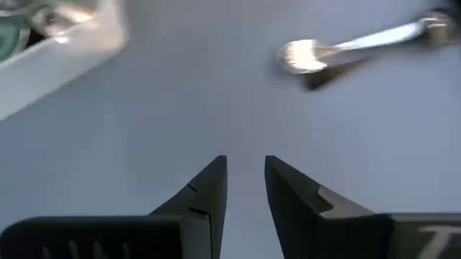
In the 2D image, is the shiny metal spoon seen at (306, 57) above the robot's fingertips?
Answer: yes
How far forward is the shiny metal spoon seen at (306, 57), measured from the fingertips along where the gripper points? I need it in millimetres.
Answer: 120 mm
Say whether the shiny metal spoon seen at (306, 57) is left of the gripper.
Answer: no
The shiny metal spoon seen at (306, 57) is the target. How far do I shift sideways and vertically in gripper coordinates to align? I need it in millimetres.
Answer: right by 57 mm, then up by 44 mm
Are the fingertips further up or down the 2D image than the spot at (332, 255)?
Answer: up
